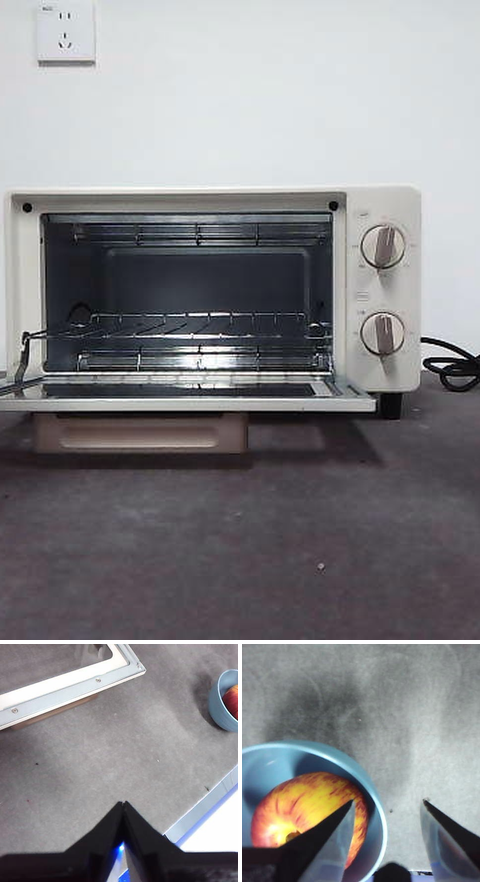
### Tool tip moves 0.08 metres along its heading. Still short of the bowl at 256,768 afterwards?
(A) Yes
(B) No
B

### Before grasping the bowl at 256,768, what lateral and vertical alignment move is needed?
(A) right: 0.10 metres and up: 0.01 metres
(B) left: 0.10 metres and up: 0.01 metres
B

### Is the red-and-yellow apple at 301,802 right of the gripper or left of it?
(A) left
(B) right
A

